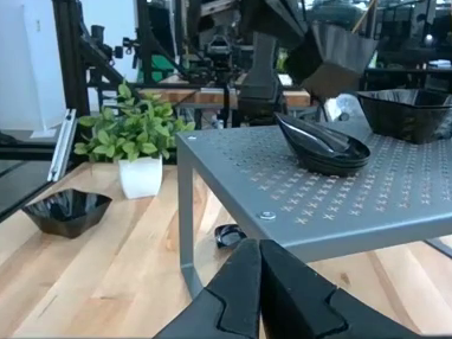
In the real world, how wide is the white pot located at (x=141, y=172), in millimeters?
Roughly 60 millimeters.

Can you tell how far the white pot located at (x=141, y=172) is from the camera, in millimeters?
Roughly 581 millimeters.

